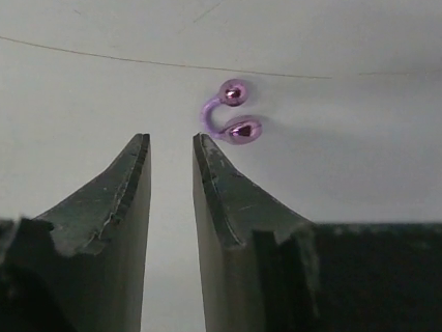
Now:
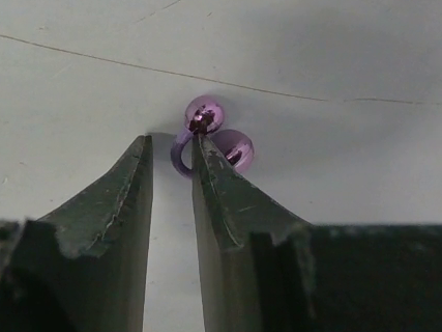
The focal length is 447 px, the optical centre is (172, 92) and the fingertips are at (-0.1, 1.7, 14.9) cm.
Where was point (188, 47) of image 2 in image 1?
[213, 47]
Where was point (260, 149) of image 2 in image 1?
[282, 120]
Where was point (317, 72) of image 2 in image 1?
[316, 55]
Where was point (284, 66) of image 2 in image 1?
[288, 54]
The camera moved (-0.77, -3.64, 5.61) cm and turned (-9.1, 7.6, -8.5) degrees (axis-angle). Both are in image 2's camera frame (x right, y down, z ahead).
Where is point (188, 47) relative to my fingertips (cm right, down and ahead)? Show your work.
Same point in image 1: (213, 47)
Lens distortion: small
With the camera's turn undone = (213, 47) rotated by (9.1, -7.6, 8.5) degrees = (166, -24)
Disparity in y = -24 - 47 = -71 px
Pixels from centre = -24 - 92 = -116 px
Depth = (focal length * move down - pixels from centre * move ahead) / disparity = (447 * (-3.64) - (-116) * 5.61) / (-71) = (-1627.08 - (-650.76)) / (-71) = -976.32 / (-71) = 13.8 cm
Right of the camera = (x - centre x) * depth / focal length = (188 - 172) * 13.8 / 447 = 0.5 cm
Down from the camera = (y - centre y) * depth / focal length = (47 - 92) * 13.8 / 447 = -1.4 cm
Offset = (right, down, depth) - fingertips = (0.5, -1.4, 13.8) - (-0.1, 1.7, 14.9) = (0.6, -3.1, -1.1) cm
Between the fingers? no
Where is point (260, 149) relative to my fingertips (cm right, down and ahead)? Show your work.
Same point in image 1: (282, 120)
Lens distortion: small
With the camera's turn undone = (282, 120) rotated by (9.1, -7.6, 8.5) degrees = (221, 60)
Disparity in y = 60 - 149 = -89 px
Pixels from centre = 60 - 92 = -32 px
Depth = (focal length * move down - pixels from centre * move ahead) / disparity = (447 * (-3.64) - (-32) * 5.61) / (-89) = (-1627.08 - (-179.52)) / (-89) = -1447.56 / (-89) = 16.3 cm
Right of the camera = (x - centre x) * depth / focal length = (260 - 172) * 16.3 / 447 = 3.2 cm
Down from the camera = (y - centre y) * depth / focal length = (149 - 92) * 16.3 / 447 = 2.1 cm
Offset = (right, down, depth) - fingertips = (3.2, 2.1, 16.3) - (-0.1, 1.7, 14.9) = (3.3, 0.4, 1.4) cm
Between the fingers? maybe
